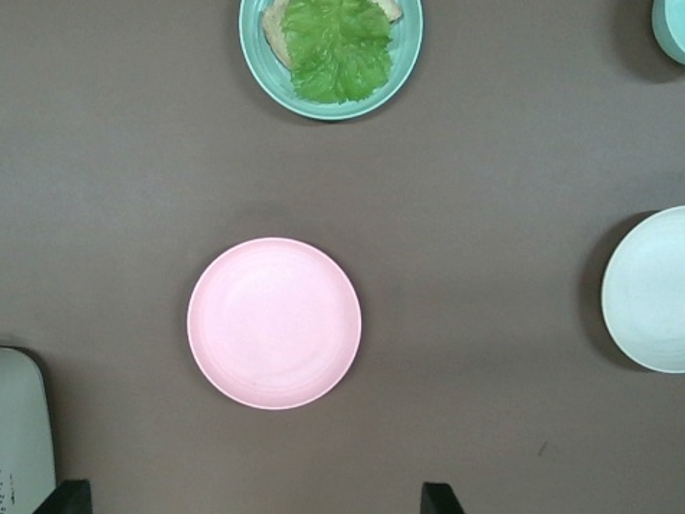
The physical width of the pink plate @ (275, 307) comes out to 20.1 cm.
From where the picture was taken, the blue plate @ (409, 29) is about 60.5 cm away.
The depth at the pink plate @ (275, 307) is 65.9 cm.
Measured in 3D, the distance from the pink plate @ (275, 307) to the blue plate @ (409, 29) is 34.2 cm.
